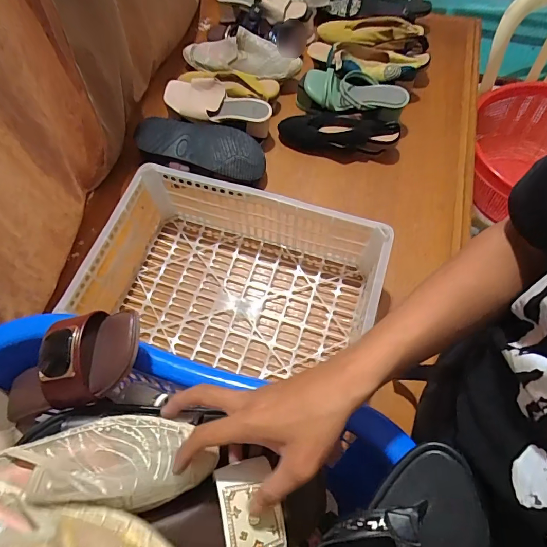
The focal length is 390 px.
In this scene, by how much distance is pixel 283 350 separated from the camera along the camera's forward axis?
2.199ft

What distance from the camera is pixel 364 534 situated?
342 millimetres

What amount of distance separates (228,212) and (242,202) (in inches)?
1.88

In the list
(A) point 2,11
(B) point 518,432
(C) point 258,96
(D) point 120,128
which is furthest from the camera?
(C) point 258,96

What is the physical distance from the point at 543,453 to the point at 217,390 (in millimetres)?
258

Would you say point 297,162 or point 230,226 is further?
point 297,162

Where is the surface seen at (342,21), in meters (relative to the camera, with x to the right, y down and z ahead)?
(0.166, -0.605, 0.940)

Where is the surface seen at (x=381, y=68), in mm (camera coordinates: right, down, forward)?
(229, -435, 827)

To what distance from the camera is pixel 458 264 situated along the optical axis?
0.38 meters

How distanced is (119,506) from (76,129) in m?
0.60

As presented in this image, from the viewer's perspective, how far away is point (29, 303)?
2.009ft

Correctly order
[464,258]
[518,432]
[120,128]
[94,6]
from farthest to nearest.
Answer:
[120,128] > [94,6] > [464,258] > [518,432]

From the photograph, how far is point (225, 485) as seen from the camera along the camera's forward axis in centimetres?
35.2

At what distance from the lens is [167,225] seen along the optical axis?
2.539 ft

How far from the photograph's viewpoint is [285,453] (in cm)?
31.8

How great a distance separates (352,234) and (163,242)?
35.9cm

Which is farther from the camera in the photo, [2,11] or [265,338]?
[265,338]

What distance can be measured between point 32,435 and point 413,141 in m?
0.84

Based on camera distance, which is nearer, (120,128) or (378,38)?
(120,128)

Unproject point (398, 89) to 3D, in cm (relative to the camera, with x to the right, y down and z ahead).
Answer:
(25.5, -37.6, 80.0)

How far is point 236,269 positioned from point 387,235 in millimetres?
285

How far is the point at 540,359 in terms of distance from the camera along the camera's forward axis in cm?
27.9

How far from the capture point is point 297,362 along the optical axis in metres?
0.66
